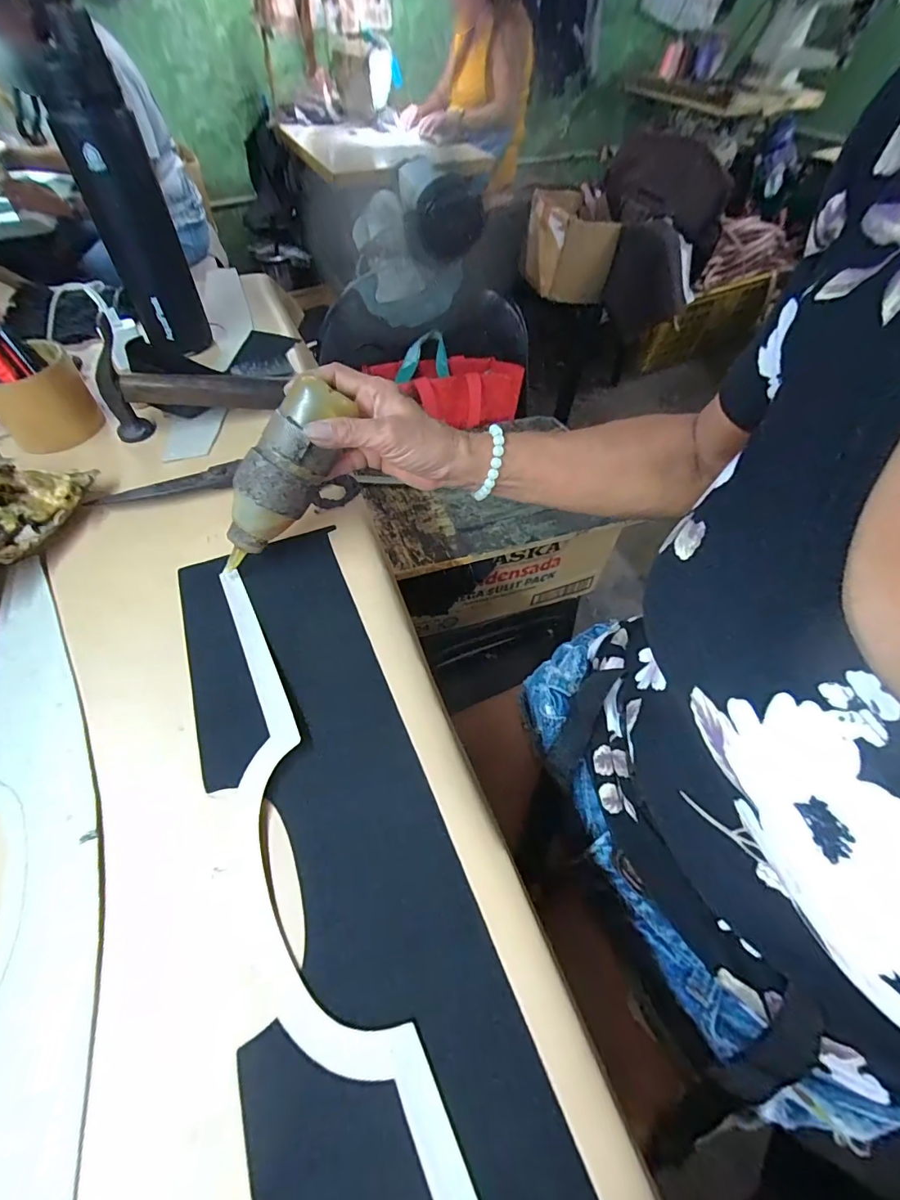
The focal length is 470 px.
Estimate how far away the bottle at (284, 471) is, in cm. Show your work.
Edges: (336, 390), (225, 570)
True span ~ 14.6 cm
Apparent span = sqrt((336 - 225)**2 + (570 - 390)**2) = 211 px
Distance = focal length * true span / apparent span = 470 * 14.6 / 211 = 32.5 cm
